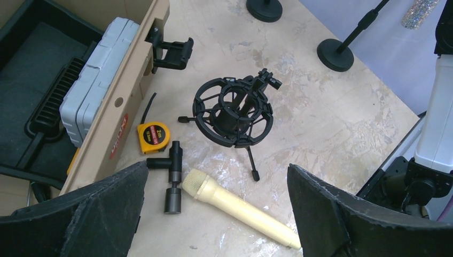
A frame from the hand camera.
Q1. Robot, how far forward along the tool axis is the cream microphone at column 200, row 186 from your fingertips? Reply in plain English.
A1. 10 cm.

Q2. What is the Euclidean distance from the gripper fingertips to the black T-shaped adapter at column 170, row 163? Reply in plain English.
A2. approx 28 cm

Q3. The yellow tape measure at column 153, row 130: still ahead of the fingertips after they advance 38 cm in the direction they face? Answer yes or no.
A3. no

Q4. Would the gripper have to move left or right to meet the yellow tape measure at column 153, row 130? Reply in plain English.
A4. Should be left.

Q5. Side offset from my fingertips to the cream microphone at column 200, row 186? Reply in plain English.
A5. Roughly 4 cm to the left for the cream microphone at column 200, row 186.

